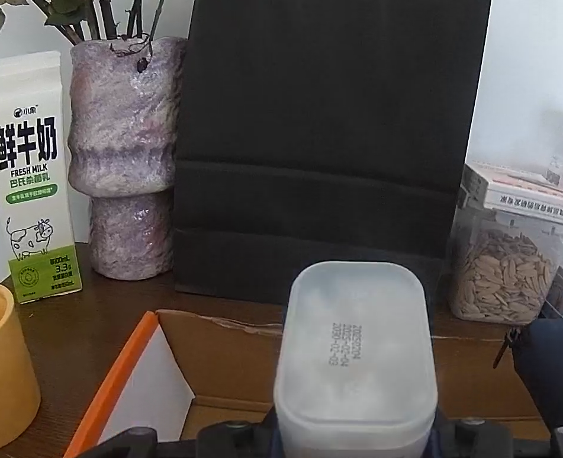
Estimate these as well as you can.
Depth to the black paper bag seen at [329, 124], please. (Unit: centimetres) The black paper bag seen at [329, 124] sits about 36.6 centimetres away.
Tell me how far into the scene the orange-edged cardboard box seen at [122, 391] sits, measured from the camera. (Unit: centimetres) It's 19.7 centimetres away.
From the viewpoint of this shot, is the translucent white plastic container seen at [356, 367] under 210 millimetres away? Yes.
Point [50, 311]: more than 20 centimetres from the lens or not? Yes.
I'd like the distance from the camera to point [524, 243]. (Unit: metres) It's 0.359 metres away.
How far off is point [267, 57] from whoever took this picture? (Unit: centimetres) That's 35.8 centimetres.
